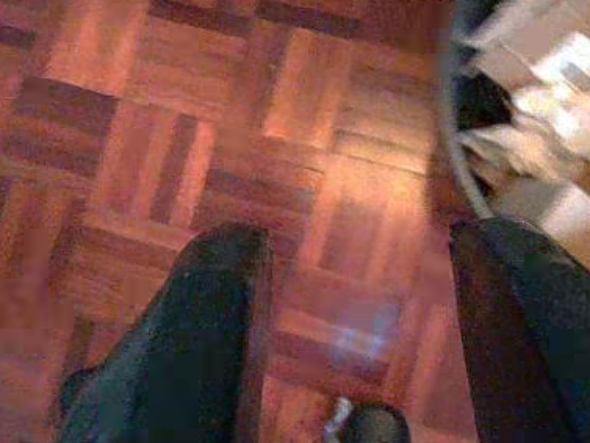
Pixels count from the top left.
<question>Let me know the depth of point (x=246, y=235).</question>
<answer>0.088 meters</answer>
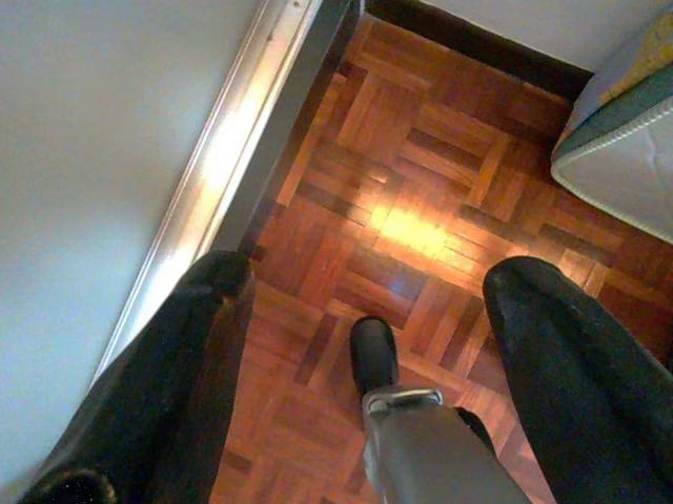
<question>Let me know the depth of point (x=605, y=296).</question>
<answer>0.656 meters</answer>
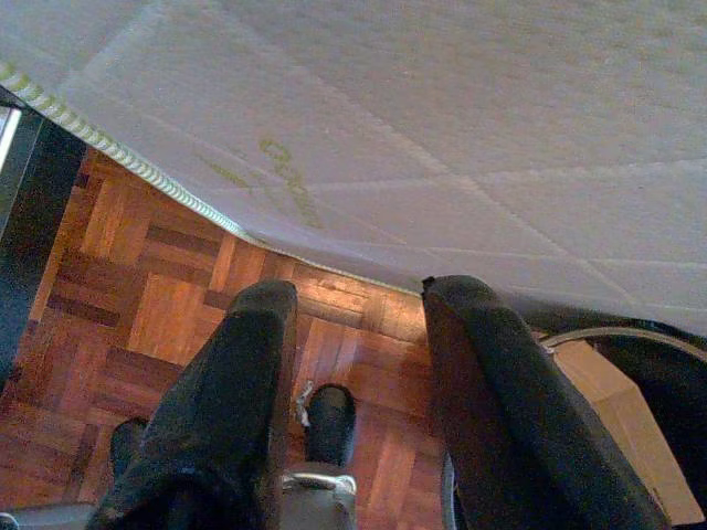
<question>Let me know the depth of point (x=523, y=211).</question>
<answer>0.181 meters</answer>
